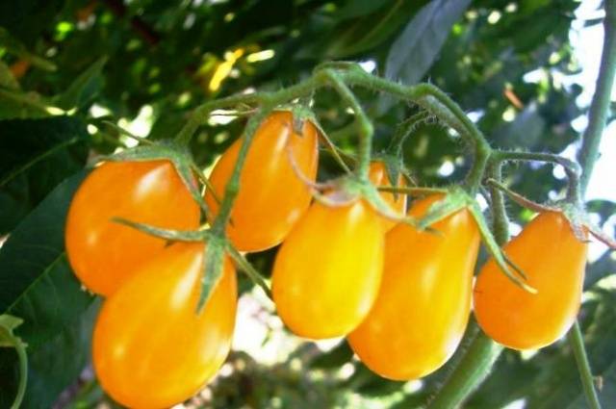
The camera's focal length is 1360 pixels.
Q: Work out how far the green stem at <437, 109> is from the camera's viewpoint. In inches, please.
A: 13.7 in or so.
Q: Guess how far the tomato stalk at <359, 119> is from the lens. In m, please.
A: The camera is 0.325 m from the tomato stalk at <359, 119>.
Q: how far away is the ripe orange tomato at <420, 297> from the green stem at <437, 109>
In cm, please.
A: I'd say 5.1 cm.
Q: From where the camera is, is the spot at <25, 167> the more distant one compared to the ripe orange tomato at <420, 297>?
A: Yes
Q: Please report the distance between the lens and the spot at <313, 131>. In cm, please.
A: That's 35.4 cm.
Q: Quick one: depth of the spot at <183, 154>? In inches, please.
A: It's roughly 13.8 in from the lens.
